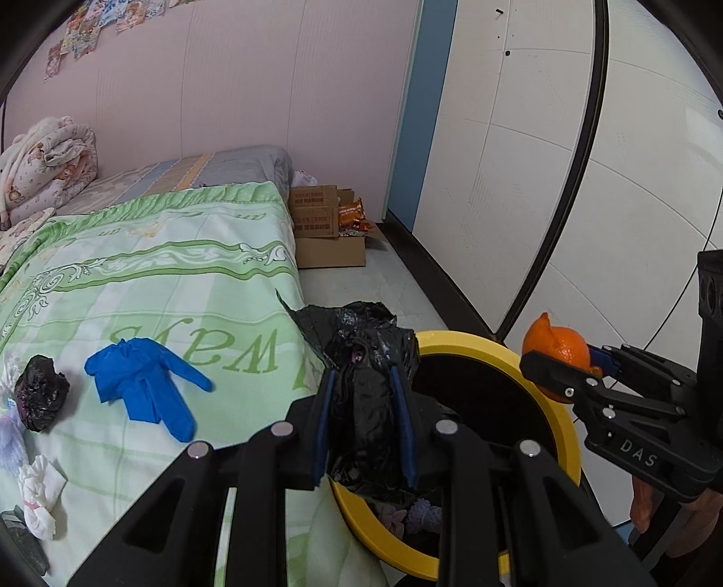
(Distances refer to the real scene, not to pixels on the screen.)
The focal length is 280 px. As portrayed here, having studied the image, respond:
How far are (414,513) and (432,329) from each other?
2.842 ft

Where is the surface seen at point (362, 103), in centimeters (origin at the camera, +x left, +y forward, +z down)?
(-0.3, 121.0, -110.7)

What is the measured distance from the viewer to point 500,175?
0.74 m

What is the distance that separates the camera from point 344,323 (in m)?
0.15

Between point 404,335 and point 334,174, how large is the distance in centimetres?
154.3

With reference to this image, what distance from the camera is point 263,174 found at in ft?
2.46

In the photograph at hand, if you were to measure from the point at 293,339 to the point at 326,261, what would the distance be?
1.12 meters

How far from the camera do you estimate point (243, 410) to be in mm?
213

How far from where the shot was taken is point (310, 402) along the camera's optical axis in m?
0.10

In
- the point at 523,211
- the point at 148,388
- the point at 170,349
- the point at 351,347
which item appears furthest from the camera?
the point at 523,211

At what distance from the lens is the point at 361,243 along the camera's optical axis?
1395 mm

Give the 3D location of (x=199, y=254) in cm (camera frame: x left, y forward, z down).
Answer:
(25.1, 37.0, -8.2)

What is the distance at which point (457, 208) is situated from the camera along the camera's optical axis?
3.252ft

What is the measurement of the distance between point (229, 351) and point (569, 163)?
0.81 metres

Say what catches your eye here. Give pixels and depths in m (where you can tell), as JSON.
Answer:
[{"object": "yellow-rimmed bin", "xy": [563, 422], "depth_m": 0.238}, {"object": "black wad", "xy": [40, 390]}, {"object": "blue glove", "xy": [144, 388], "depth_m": 0.176}, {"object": "crumpled black plastic bag", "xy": [368, 406], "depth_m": 0.103}, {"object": "green bedspread", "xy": [180, 289], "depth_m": 0.305}]

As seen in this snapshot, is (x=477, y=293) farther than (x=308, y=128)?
No

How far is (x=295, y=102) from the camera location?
44.31 inches

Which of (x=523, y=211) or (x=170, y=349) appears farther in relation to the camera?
(x=523, y=211)
